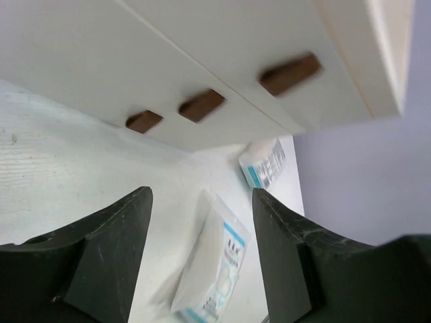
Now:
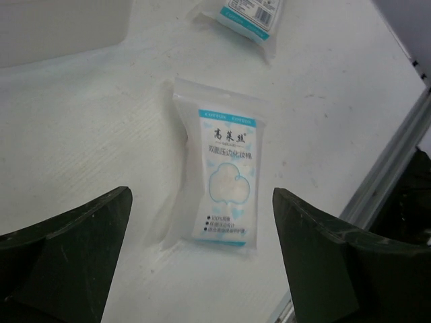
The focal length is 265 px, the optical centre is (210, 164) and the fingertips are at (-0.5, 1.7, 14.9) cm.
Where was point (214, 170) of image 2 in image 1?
[222, 267]
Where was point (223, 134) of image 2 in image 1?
[231, 244]
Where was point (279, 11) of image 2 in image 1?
[273, 183]
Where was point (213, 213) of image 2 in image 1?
[212, 296]
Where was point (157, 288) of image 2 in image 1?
out of view
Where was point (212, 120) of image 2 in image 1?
[228, 232]
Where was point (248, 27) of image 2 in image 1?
[256, 184]
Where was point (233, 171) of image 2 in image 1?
[227, 271]
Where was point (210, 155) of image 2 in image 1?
[223, 256]
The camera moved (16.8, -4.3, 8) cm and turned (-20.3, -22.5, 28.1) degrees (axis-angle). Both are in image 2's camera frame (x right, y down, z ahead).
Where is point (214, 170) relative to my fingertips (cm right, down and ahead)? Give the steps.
In image 1: (222, 267)
Lens distortion: small
Corrected for the turn = (222, 267) rotated by (20.3, 22.5, -28.1) degrees = (355, 132)
Parallax in x = 355 - 214 = 141 px
Pixels from centre = 355 - 210 = 145 px
Depth = (focal length * move right - pixels from centre * move ahead) / parallax = (265 * 16.8 - 145 * 8) / 141 = (4452 - 1160) / 141 = 3292 / 141 = 23.3 cm
Right of the camera = (x - centre x) * depth / focal length = (214 - 210) * 23.3 / 265 = 0.4 cm
Down from the camera = (y - centre y) * depth / focal length = (170 - 164) * 23.3 / 265 = 0.5 cm
Offset = (right, down, depth) - fingertips = (0.4, 0.5, 23.3) - (-0.5, 1.7, 14.9) = (0.9, -1.2, 8.4) cm
Would closing now pinch that exact spot? no
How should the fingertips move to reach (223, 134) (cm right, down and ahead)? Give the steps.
In image 1: (231, 244)
Lens distortion: small
Corrected for the turn = (231, 244) rotated by (20.3, 22.5, -28.1) degrees = (356, 106)
Parallax in x = 356 - 223 = 133 px
Pixels from centre = 356 - 210 = 146 px
Depth = (focal length * move right - pixels from centre * move ahead) / parallax = (265 * 16.8 - 146 * 8) / 133 = (4452 - 1168) / 133 = 3284 / 133 = 24.7 cm
Right of the camera = (x - centre x) * depth / focal length = (223 - 210) * 24.7 / 265 = 1.2 cm
Down from the camera = (y - centre y) * depth / focal length = (134 - 164) * 24.7 / 265 = -2.8 cm
Offset = (right, down, depth) - fingertips = (1.2, -2.8, 24.7) - (-0.5, 1.7, 14.9) = (1.7, -4.5, 9.8) cm
Would closing now pinch that exact spot? no
